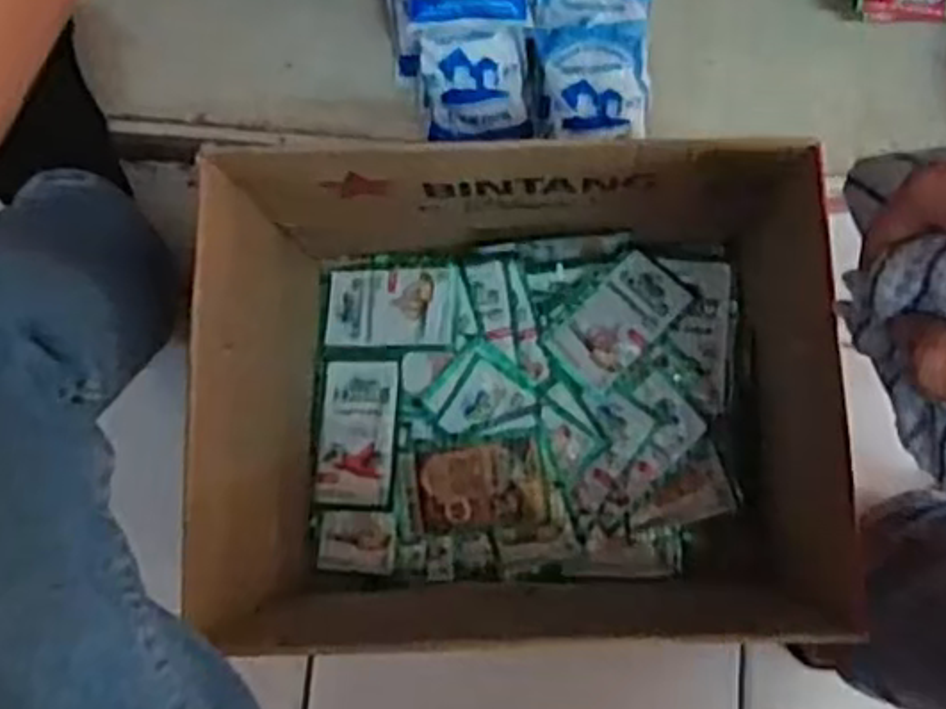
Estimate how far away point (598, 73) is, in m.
0.720
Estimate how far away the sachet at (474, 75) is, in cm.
74.1
